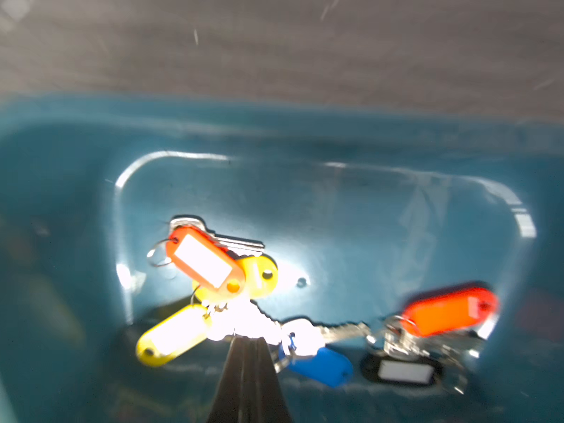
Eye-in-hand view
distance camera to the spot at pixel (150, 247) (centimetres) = 12.9
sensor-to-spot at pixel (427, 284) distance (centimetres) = 14.1
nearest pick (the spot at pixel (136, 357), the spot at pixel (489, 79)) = spot at pixel (489, 79)
